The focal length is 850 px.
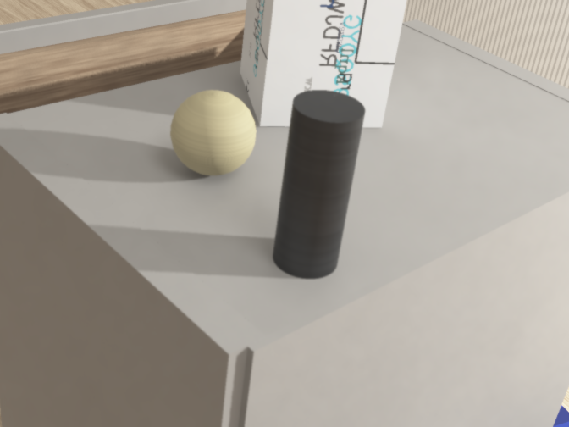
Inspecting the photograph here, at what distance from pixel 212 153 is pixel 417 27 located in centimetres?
28.2

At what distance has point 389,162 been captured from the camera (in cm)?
43.6

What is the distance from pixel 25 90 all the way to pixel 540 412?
0.421 meters

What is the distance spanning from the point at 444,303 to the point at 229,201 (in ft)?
0.365

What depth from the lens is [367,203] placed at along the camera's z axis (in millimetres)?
399

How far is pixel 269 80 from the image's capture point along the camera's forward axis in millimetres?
437

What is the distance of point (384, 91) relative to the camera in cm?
45.5

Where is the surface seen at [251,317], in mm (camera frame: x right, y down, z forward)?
(-12, 39, 321)

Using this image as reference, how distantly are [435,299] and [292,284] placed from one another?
81 mm

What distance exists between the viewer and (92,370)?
1.315 ft

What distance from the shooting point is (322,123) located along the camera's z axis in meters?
0.307

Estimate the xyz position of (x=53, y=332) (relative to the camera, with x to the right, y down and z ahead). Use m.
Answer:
(-0.114, 0.059, 0.424)

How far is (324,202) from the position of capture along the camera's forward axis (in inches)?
12.80

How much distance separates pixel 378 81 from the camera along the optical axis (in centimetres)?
45.0
